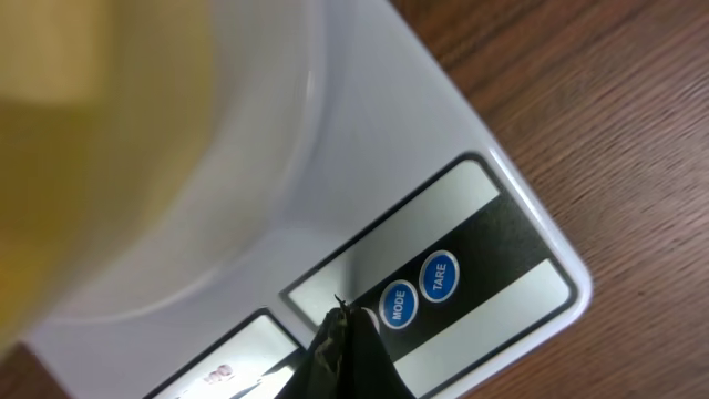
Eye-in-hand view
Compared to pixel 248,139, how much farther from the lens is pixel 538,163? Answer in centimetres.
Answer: Just about 3.0 cm.
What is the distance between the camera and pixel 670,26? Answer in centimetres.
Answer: Depth: 10.6 cm.
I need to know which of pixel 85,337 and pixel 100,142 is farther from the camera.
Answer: Pixel 85,337 is further.
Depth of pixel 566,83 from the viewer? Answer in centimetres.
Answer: Approximately 11.1 cm.
